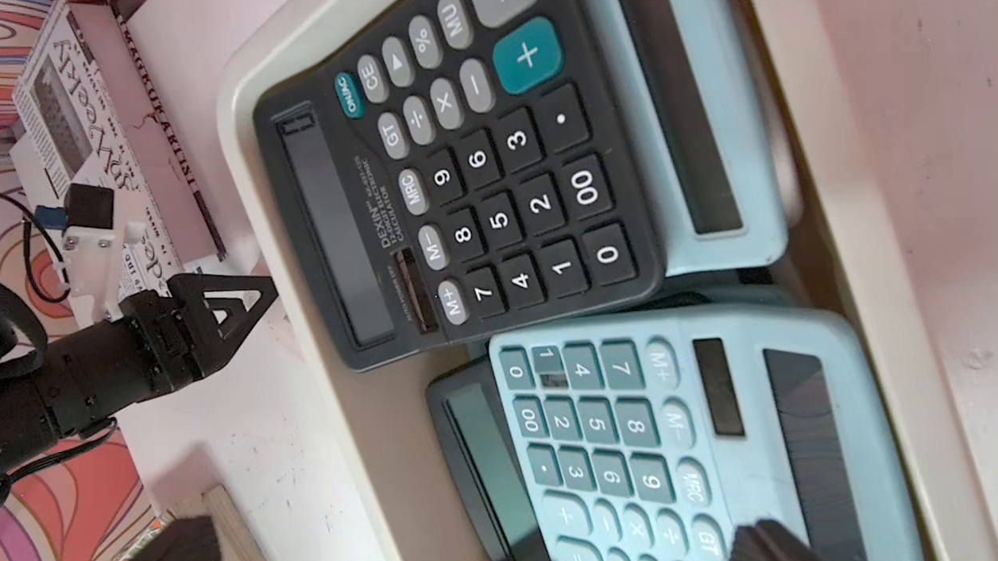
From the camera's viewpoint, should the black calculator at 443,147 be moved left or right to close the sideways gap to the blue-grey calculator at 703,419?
right
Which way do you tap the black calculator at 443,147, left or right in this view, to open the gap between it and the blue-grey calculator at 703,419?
left
